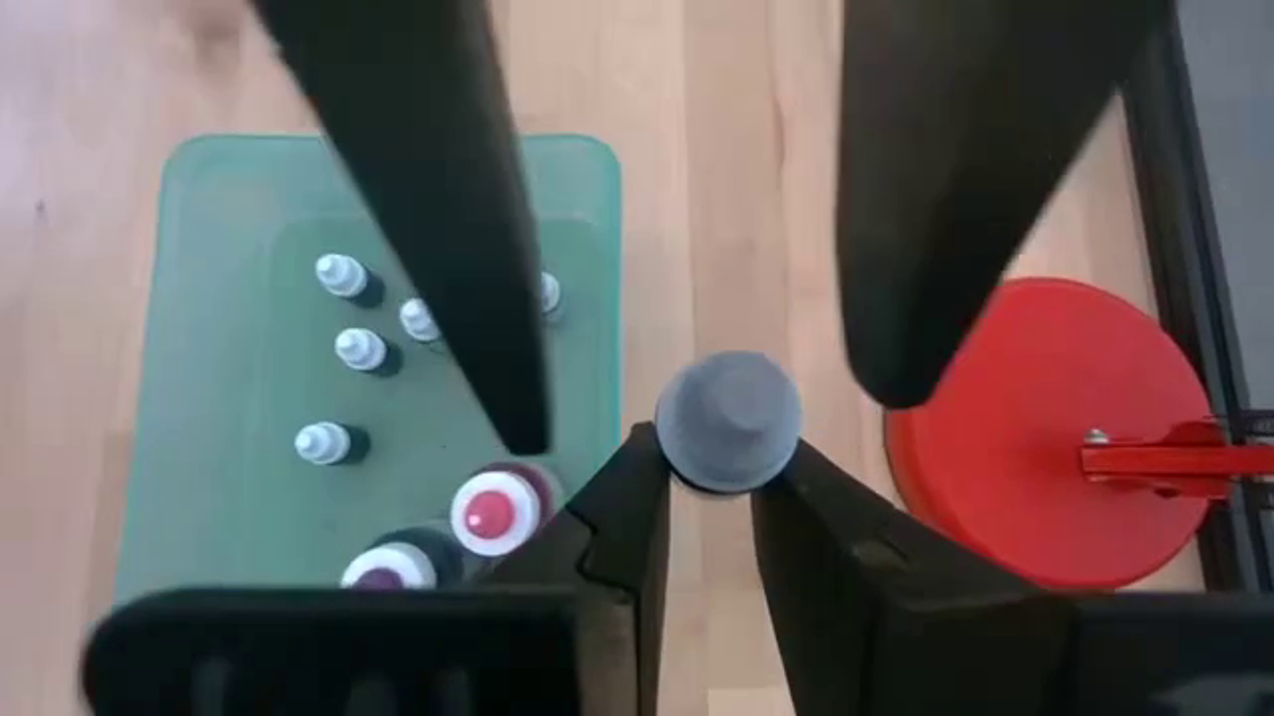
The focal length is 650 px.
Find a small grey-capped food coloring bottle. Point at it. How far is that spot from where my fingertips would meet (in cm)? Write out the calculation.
Where the fingertips would meet: pixel (698, 469), depth ≈ 10.9 cm
Small grey-capped food coloring bottle: pixel (731, 422), depth ≈ 7.5 cm
Forward = object depth - fingertip depth = 7.5 - 10.9 = -3.4 cm
Right of the fingertips ≈ 0.1 cm
Down from the fingertips ≈ -1.1 cm
Straight-line distance = √(forward² + right² + down²) = √((-3.4)² + 0.1² + (-1.1)²) = 3.6 cm
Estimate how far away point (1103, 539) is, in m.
0.28
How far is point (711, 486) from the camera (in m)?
0.08
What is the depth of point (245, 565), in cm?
29.9
